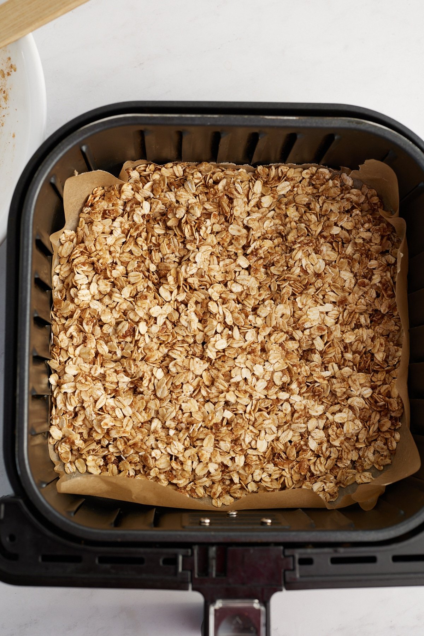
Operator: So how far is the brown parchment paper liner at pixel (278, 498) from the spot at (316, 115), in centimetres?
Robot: Roughly 20 cm.
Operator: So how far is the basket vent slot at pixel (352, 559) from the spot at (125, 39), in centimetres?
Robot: Roughly 32 cm.
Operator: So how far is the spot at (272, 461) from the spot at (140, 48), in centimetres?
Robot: Roughly 26 cm.
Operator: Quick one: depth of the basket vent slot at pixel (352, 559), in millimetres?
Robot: Roughly 321 mm.
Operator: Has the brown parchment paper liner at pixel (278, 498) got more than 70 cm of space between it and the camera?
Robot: No.
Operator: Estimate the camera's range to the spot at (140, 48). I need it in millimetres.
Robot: Roughly 409 mm.
